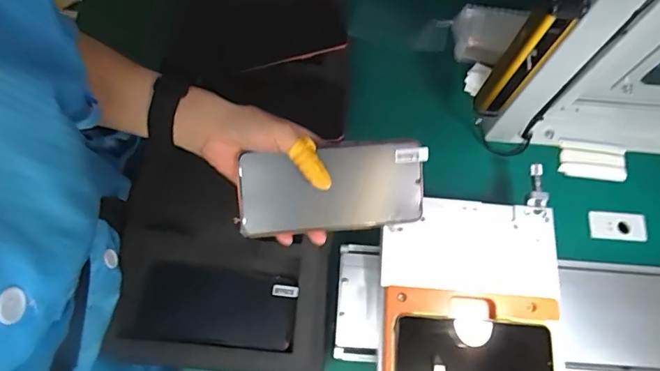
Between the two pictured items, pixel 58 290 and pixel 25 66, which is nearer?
pixel 25 66

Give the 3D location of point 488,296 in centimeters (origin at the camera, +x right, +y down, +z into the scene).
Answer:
(16.8, 11.8, 50.6)

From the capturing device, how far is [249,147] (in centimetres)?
39.4

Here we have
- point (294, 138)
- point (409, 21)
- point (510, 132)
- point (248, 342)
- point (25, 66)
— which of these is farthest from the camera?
point (409, 21)

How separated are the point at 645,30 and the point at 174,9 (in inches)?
31.39

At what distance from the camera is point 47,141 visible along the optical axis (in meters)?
0.28

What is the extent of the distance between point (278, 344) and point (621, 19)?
463 millimetres

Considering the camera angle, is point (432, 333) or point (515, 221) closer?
point (515, 221)

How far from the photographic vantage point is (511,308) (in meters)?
0.50

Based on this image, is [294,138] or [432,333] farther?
[432,333]

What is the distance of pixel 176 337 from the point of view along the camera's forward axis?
0.49 meters

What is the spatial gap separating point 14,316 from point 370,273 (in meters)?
0.37

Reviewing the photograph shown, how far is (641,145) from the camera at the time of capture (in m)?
0.72

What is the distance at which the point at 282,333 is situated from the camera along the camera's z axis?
1.665 ft

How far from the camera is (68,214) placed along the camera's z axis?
11.82 inches

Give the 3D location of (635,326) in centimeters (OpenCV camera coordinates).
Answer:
(34.1, 15.7, 53.0)

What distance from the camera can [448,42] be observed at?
730 mm

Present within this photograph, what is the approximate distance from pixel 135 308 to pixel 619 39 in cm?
57.3

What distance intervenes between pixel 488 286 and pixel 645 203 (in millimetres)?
326

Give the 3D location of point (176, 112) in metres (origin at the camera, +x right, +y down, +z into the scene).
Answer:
(-0.128, -0.061, 0.397)

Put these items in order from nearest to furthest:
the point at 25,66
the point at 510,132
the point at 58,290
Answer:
the point at 25,66 < the point at 58,290 < the point at 510,132

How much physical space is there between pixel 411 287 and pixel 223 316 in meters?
0.20

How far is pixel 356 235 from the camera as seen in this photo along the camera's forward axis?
1.900 ft
